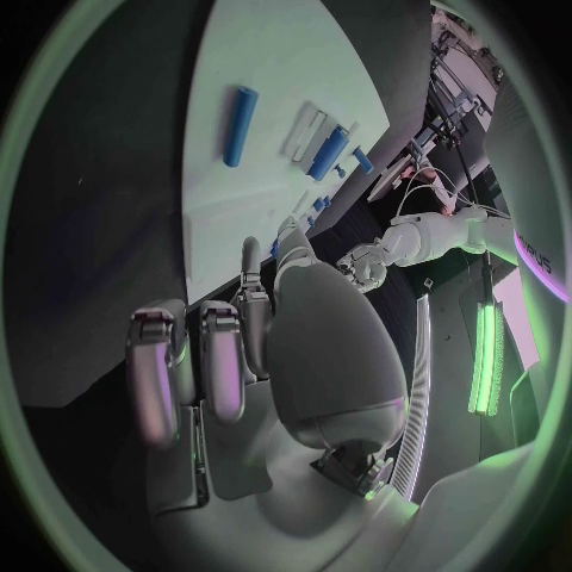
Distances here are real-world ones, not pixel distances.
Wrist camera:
Going straight from the point at (211, 203) to the point at (236, 236) covers 3.5 inches.
From the viewpoint of this photo, the point at (311, 111) is 4.6 inches away.
From the lens, the point at (294, 137) is about 5.5 inches away.
